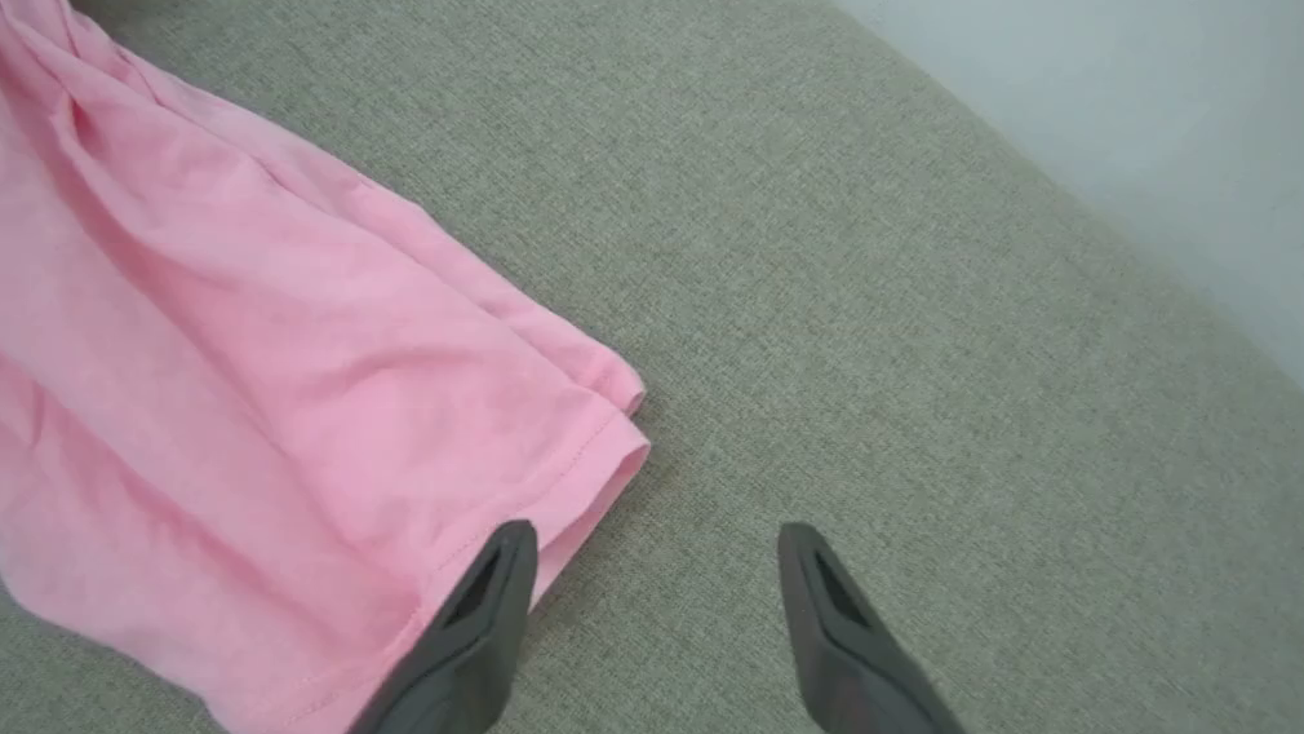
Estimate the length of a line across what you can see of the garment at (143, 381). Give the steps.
Real size ≈ 15.4 cm
Endpoints: (12, 593), (297, 137)
Apparent size = √((297 - 12)² + (593 - 137)²) = 538 px
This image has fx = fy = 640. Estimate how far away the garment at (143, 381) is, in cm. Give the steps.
Depth = focal length × real size / apparent size = 640 × 15.4 / 538 = 18.3 cm
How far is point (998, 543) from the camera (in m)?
0.22
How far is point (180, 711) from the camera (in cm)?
17.4
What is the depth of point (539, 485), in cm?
18.5
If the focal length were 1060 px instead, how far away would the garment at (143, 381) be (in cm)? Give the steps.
Depth = focal length × real size / apparent size = 1060 × 15.4 / 538 = 30.3 cm
